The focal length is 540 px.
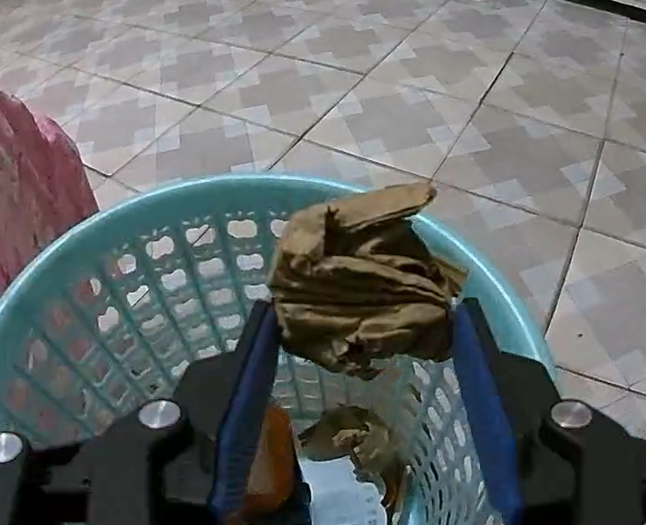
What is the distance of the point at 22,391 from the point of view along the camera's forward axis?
0.741 feet

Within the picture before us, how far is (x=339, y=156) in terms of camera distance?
108.1cm

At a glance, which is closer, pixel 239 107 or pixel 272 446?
pixel 272 446

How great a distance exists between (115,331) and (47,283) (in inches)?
2.20

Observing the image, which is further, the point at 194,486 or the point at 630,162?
the point at 630,162

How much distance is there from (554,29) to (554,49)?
0.15 m

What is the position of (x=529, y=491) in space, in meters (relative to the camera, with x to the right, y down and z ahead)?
(0.028, 0.033, 0.067)

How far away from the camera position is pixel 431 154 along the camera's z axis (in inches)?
42.18

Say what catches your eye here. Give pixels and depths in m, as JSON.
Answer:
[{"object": "basket", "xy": [27, 298], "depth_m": 0.233}, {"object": "crumpled brown paper wad", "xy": [361, 298], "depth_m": 0.119}]

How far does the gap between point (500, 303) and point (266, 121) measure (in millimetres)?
1048

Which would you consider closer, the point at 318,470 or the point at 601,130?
the point at 318,470

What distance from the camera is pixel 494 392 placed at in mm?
87

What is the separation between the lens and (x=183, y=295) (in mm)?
305

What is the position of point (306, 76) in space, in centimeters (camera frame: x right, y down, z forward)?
(-4.6, -46.9, 131.5)

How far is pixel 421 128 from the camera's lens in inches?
44.57

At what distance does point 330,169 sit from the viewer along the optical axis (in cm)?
105.9

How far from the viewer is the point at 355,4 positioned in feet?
5.33

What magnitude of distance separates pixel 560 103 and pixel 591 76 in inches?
7.81
